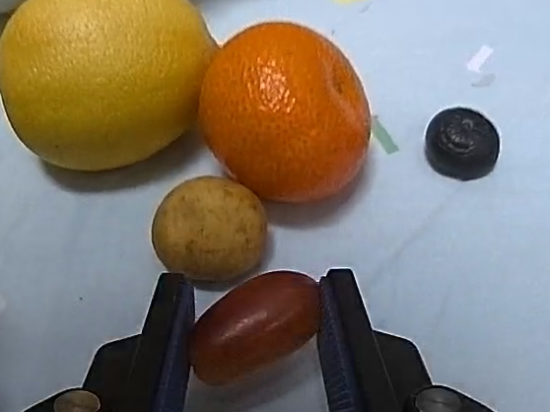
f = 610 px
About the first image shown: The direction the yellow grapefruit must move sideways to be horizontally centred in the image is right.
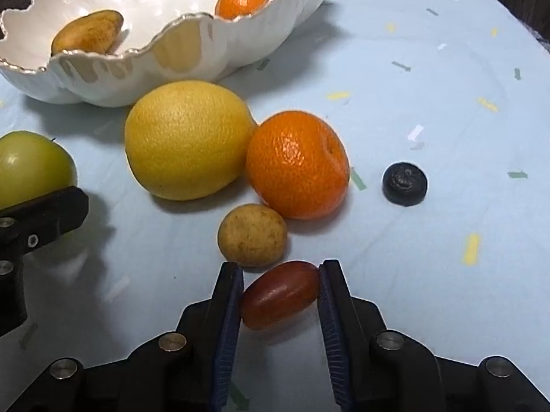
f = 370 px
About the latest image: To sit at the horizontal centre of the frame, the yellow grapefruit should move right.
